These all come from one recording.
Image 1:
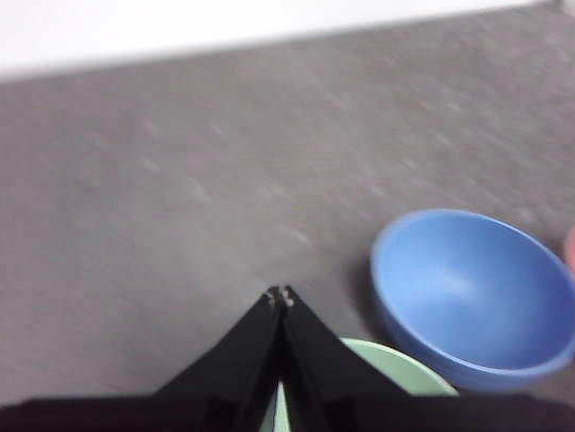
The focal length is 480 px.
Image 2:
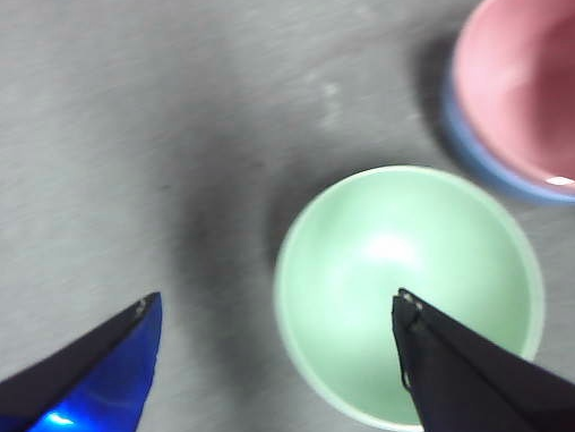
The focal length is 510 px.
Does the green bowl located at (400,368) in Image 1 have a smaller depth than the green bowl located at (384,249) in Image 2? yes
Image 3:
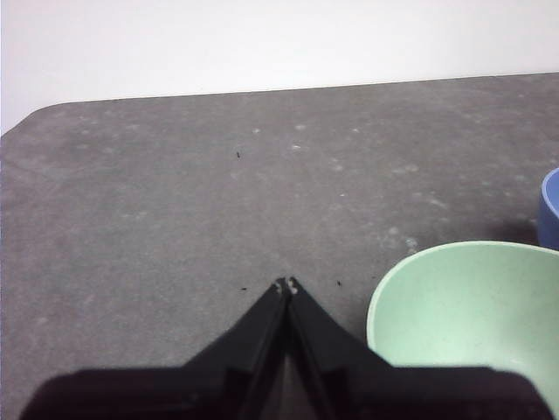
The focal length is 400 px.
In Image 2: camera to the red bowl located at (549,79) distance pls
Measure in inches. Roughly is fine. 16 in
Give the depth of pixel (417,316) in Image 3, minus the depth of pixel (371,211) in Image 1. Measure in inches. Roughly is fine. -12 in
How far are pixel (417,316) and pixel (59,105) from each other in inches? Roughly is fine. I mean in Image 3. 29 in
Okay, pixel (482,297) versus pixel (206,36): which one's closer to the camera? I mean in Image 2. pixel (482,297)
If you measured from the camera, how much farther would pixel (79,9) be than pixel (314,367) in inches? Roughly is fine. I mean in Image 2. 6 in
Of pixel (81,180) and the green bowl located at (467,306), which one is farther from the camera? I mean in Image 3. pixel (81,180)
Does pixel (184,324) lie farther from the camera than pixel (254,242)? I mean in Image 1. no
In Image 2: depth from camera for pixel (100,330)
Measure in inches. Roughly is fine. 4 in
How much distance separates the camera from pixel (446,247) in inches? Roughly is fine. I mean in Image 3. 9 in
